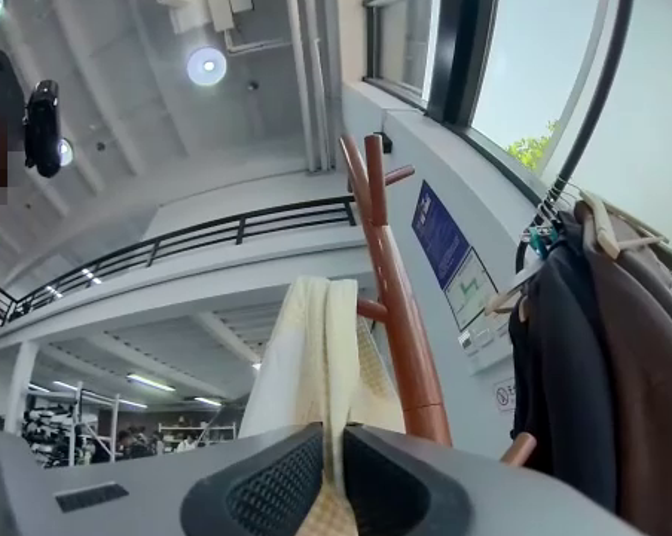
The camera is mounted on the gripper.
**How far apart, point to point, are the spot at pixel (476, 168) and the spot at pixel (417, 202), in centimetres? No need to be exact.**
38

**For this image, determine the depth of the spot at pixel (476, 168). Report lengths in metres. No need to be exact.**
0.84

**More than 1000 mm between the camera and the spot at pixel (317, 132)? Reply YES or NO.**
YES.

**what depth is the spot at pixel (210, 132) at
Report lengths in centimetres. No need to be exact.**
367

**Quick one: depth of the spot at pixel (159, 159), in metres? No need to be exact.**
3.75

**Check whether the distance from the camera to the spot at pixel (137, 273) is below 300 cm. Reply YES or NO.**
YES.

